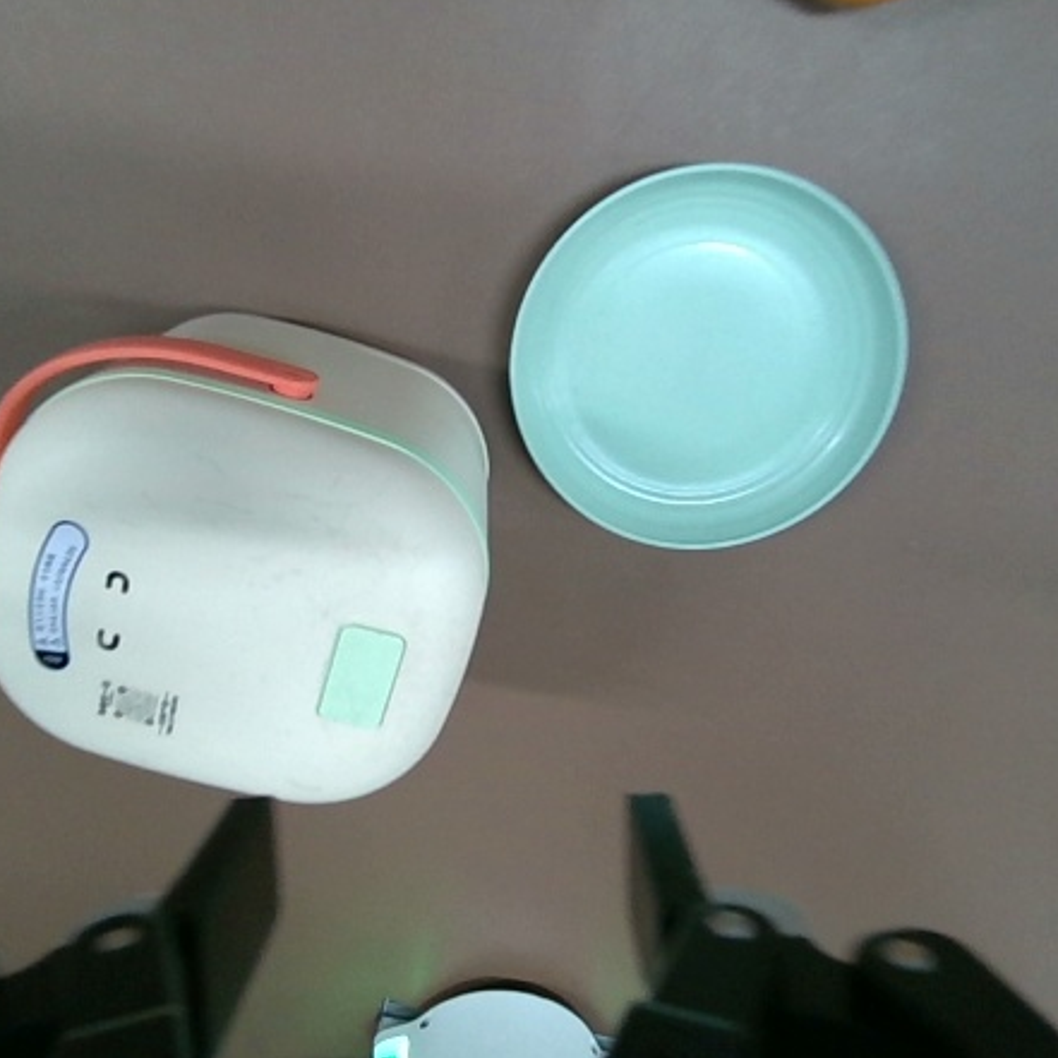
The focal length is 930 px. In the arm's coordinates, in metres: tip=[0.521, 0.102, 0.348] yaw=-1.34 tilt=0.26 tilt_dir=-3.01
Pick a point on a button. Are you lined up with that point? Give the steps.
Button: at (368, 680)
Going straight down, the gripper lands at: (514, 344)
Gap right in the image ~ -0.053 m
Gap up in the image ~ -0.089 m
Image right, in the arm's axes = (cos(yaw), sin(yaw)) = (cos(-1.34), sin(-1.34)) = (0.229, -0.973)
Image up, in the arm's axes = (-sin(yaw), cos(yaw)) = (0.973, 0.229)
Move = gap right * image right + gap up * image up = -0.053 * (0.229, -0.973) + (-0.089) * (0.973, 0.229) = (-0.099, 0.031) m
Target = tip + move = (0.521, 0.102) + (-0.099, 0.031) = (0.422, 0.133) m
Length of the move = sqrt((-0.099)**2 + 0.031**2) = 0.104 m
Lined up (within 0.02 m)? 0.104 >= 0.02, so no
